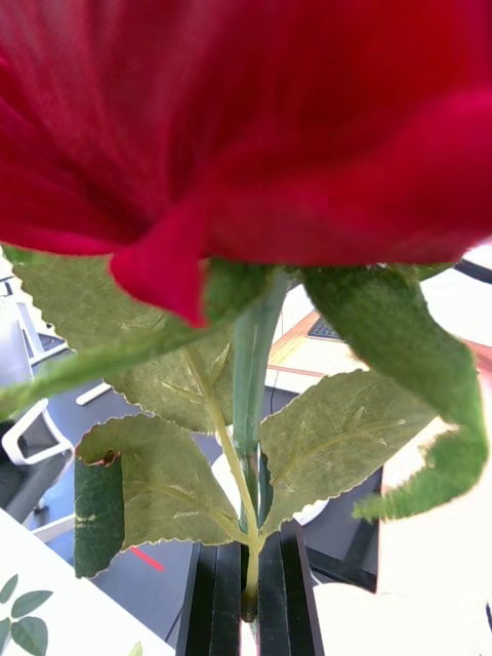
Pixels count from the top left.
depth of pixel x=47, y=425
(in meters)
around 1.346 meters
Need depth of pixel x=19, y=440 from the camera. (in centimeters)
around 124.0 centimeters
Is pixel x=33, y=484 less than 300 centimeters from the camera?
yes
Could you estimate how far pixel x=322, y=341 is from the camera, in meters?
around 1.163 meters
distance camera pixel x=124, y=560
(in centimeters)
around 151.7 centimeters
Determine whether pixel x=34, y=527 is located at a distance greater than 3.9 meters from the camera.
no
